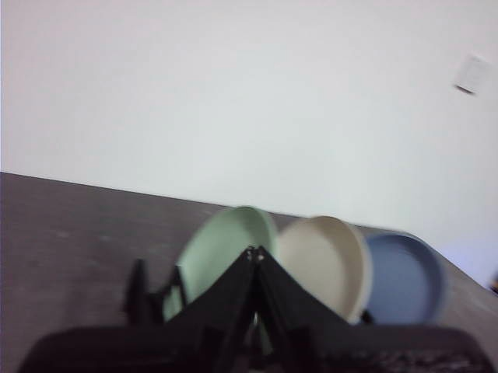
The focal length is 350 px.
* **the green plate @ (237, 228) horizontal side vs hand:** Left.
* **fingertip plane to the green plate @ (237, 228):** 31.9 cm.
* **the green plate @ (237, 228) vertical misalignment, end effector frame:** Down 15.2 cm.
